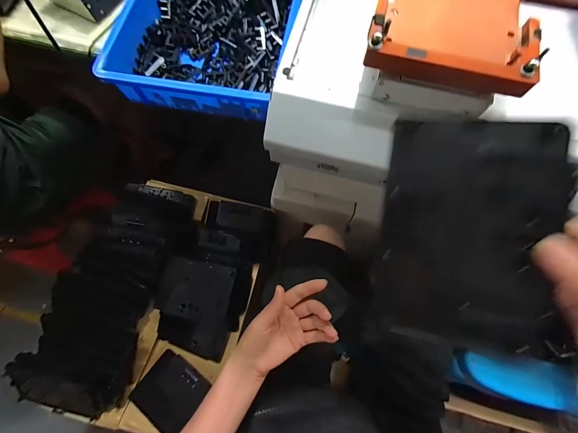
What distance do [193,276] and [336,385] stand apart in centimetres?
40.1

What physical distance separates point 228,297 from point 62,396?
389 millimetres

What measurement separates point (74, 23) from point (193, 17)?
0.306m

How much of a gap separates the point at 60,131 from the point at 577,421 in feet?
4.479

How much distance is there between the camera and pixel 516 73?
10.07 inches

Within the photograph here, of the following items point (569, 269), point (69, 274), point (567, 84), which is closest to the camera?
point (569, 269)

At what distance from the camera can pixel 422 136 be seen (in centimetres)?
24.2

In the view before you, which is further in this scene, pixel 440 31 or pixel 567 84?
pixel 567 84

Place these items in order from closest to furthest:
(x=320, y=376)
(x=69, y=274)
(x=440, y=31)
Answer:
(x=440, y=31) → (x=320, y=376) → (x=69, y=274)

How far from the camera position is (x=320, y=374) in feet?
1.679

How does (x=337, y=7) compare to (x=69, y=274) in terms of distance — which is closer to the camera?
(x=337, y=7)

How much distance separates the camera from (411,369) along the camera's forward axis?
1.541ft

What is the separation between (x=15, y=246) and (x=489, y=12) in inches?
44.09

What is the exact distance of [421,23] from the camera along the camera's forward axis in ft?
0.938

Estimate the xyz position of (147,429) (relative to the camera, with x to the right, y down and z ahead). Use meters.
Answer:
(-0.315, 0.475, 0.643)

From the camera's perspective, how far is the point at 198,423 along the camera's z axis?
37.5 cm

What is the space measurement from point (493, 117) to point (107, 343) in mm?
740

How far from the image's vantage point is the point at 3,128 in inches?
25.27

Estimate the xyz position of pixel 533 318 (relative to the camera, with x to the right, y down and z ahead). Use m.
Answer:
(0.198, 0.082, 0.225)

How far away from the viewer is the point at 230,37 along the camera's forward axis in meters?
0.516

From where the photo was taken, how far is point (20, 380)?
24.02 inches

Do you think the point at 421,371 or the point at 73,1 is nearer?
the point at 421,371

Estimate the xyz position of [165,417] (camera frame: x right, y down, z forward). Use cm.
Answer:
(-29.6, 48.2, 68.9)
